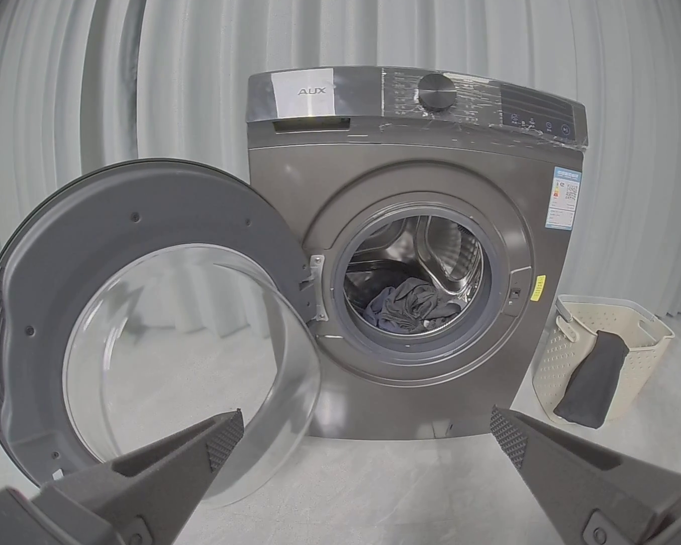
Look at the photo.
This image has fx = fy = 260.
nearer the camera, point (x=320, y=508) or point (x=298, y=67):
point (x=320, y=508)
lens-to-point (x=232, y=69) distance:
75.1 cm
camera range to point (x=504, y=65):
69.8 cm
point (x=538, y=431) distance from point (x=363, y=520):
63.2 cm
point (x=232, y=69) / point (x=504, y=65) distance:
97.6 cm
